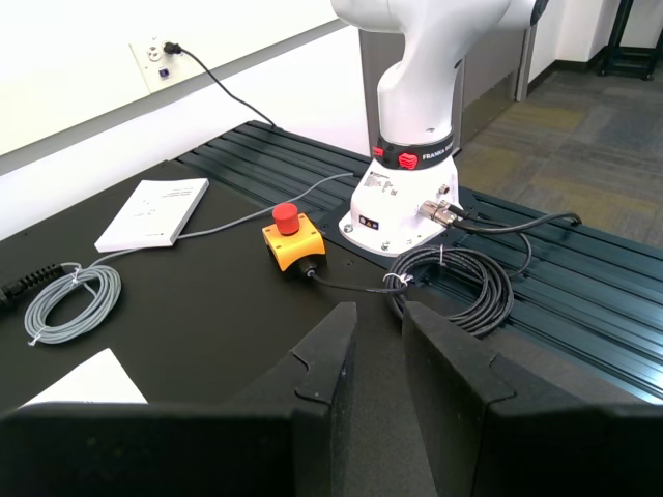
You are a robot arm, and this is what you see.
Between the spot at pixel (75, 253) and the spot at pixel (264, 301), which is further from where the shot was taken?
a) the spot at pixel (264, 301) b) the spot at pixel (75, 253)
b
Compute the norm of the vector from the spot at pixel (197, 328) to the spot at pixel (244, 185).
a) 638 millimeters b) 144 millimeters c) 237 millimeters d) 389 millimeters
d
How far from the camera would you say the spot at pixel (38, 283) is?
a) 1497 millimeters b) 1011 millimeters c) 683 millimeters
c
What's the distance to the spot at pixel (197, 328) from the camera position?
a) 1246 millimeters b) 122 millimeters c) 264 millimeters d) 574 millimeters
d
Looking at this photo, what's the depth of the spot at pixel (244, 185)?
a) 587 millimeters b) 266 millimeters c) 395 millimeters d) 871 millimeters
d
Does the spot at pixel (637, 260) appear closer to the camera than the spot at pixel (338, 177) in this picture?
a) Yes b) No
a
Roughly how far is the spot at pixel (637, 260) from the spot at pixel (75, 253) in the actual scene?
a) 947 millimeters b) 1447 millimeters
a
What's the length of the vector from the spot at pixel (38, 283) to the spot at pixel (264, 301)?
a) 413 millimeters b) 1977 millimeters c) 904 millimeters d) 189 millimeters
a
